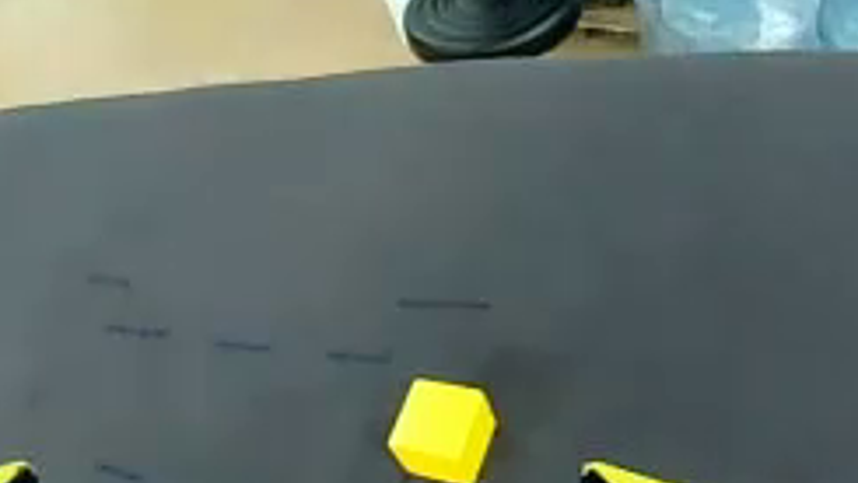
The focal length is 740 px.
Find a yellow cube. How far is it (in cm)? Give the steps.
Position in the image: (446, 425)
Endpoints: (426, 478), (459, 386)
Size in the image = √((459 - 426)² + (478 - 386)²) = 98 px
Physical size ≈ 3.9 cm
Depth = focal length × physical size / size in the image = 740 × 3.9 / 98 = 29.4 cm
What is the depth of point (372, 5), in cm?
213.3
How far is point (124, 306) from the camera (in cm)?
43.6
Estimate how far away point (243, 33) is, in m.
2.326
